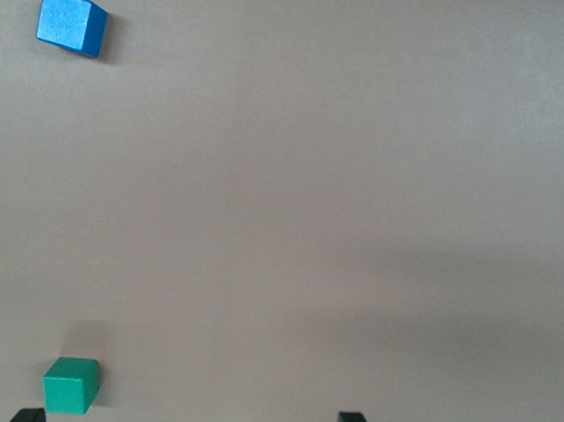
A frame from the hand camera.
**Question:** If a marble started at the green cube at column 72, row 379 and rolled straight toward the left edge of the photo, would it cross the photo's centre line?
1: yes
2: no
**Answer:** 2

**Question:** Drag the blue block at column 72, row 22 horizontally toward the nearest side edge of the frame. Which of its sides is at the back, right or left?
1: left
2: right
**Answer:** 2

